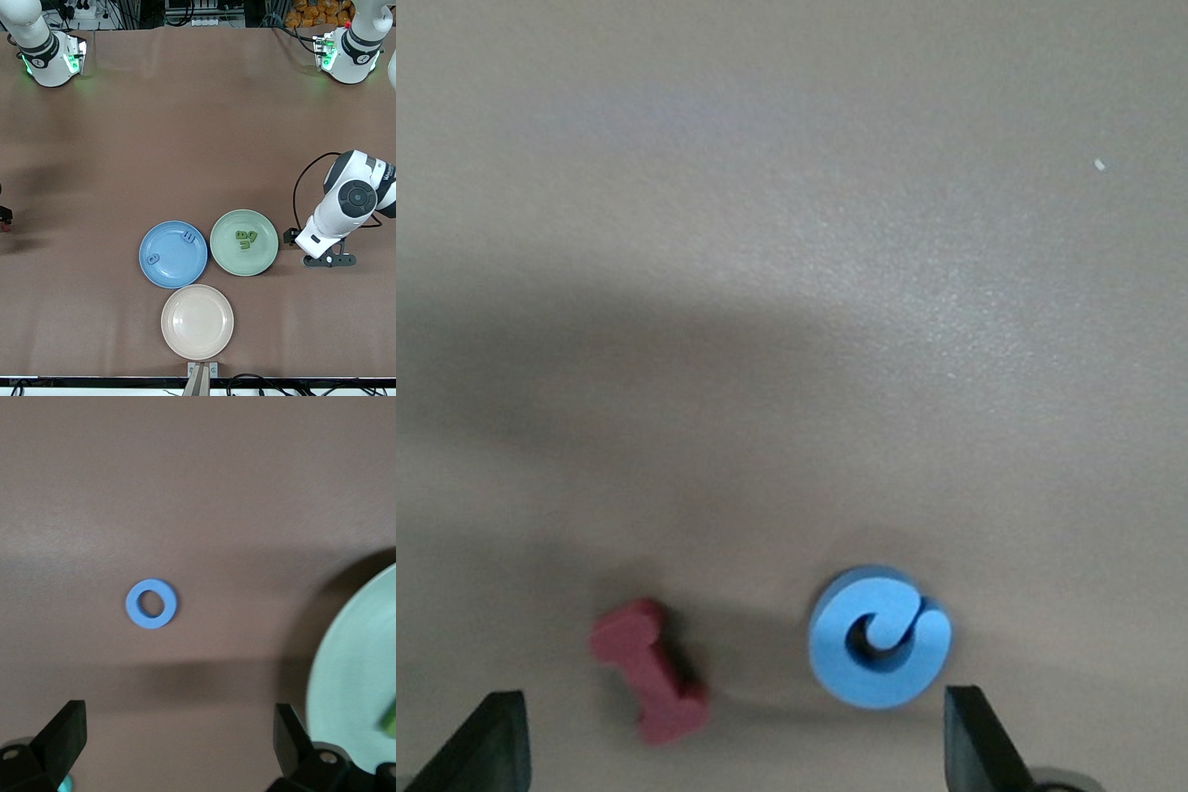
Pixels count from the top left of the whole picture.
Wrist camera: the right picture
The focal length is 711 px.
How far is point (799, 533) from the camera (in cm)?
16.6
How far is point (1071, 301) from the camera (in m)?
0.16
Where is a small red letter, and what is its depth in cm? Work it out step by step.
Location: (651, 670)
Opposite edges: (615, 608), (683, 734)
Apparent span = √((683 - 615)² + (734 - 608)²) = 143 px
Actual span ≈ 3.4 cm
Depth = focal length · actual span / apparent span = 711 · 3.4 / 143 = 16.9 cm
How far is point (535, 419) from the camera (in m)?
0.16
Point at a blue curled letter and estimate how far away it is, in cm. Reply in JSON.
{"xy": [877, 637], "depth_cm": 16.3}
